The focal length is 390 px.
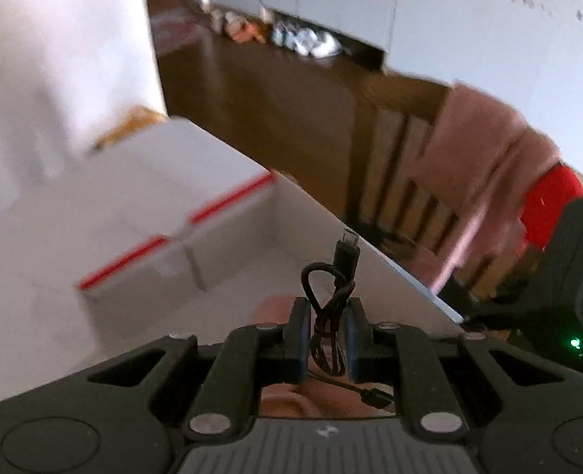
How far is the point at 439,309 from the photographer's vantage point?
262 millimetres

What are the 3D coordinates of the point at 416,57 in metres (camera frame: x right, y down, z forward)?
(0.614, -0.896, 1.751)

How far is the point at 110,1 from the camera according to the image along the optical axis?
946mm

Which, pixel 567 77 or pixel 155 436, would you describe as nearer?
pixel 155 436

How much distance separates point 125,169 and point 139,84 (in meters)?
0.88

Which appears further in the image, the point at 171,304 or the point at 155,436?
the point at 171,304

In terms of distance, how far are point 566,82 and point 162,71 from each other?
2148mm

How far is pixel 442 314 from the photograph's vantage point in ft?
0.86

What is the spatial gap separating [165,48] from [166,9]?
58.8 cm

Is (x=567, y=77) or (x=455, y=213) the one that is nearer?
(x=455, y=213)

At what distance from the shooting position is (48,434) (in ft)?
0.17

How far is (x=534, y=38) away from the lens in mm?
1253

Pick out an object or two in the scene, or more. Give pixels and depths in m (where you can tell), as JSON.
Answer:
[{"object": "coiled black cable", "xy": [330, 315]}, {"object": "white box", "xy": [225, 231], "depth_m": 0.357}]

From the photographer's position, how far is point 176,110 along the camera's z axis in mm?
1884

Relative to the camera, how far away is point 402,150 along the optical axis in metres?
0.69

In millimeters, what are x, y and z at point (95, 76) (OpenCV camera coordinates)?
(-640, -496, 1072)

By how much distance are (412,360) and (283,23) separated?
2.54 metres

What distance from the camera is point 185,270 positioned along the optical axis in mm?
356
